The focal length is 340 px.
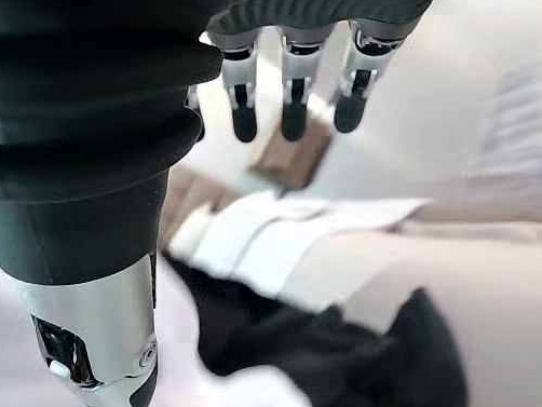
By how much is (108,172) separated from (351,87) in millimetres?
159

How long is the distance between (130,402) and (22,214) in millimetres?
83

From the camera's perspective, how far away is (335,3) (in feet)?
0.340

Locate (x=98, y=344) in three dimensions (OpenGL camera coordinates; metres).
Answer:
(-0.052, -0.043, -0.097)

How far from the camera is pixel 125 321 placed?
9.9 centimetres

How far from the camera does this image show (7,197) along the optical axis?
60 mm

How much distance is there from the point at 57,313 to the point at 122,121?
0.059 meters

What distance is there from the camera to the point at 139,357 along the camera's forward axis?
109 mm

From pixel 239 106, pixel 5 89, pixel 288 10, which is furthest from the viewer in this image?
pixel 239 106

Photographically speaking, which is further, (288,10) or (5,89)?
(288,10)

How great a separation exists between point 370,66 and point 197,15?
12.4cm

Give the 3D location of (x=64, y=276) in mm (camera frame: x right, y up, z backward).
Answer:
(-52, -19, -82)

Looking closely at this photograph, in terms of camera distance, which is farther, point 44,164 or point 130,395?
point 130,395

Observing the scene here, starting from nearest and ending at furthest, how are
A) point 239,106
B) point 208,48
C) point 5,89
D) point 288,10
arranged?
1. point 5,89
2. point 208,48
3. point 288,10
4. point 239,106

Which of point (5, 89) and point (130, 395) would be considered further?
point (130, 395)

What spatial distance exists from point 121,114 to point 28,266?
46 mm

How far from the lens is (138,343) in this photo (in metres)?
0.106

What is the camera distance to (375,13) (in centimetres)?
11.3

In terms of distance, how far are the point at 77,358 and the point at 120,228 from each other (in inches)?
1.92

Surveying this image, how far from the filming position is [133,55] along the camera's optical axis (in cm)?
5.9

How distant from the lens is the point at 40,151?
0.060m

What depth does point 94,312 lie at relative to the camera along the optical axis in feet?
0.299

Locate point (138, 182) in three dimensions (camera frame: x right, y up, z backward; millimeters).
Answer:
(-29, 5, -74)
